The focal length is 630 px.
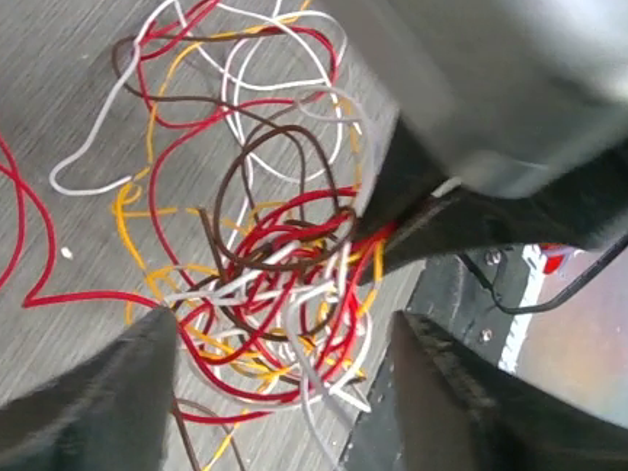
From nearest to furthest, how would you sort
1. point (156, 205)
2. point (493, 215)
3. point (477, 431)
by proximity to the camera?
point (477, 431) < point (493, 215) < point (156, 205)

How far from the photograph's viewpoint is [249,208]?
12.44 inches

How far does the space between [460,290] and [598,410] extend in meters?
0.24

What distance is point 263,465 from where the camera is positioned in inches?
12.42

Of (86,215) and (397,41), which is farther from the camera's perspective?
(86,215)

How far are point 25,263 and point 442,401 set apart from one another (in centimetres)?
19.5

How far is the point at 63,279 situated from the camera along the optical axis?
0.25 m

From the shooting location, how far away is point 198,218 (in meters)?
0.30

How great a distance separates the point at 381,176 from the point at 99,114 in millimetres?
149

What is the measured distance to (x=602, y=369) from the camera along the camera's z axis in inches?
22.75

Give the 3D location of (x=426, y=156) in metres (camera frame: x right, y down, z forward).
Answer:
(0.027, -0.019, 0.152)

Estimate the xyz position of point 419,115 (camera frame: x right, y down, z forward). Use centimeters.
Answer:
(1.1, -1.3, 6.7)

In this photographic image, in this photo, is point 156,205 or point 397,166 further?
point 156,205

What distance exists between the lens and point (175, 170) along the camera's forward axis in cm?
28.9

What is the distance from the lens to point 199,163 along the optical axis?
0.30 m

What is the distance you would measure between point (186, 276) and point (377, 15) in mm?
238

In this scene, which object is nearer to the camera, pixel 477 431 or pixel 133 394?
pixel 477 431

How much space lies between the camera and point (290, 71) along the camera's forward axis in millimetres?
338

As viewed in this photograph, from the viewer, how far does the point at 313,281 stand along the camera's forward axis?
18.1 centimetres

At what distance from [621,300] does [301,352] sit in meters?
0.53

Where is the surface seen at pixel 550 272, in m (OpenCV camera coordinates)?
(0.194, 0.031, 0.518)

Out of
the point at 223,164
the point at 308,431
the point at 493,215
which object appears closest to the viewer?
the point at 493,215

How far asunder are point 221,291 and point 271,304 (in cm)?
1.5
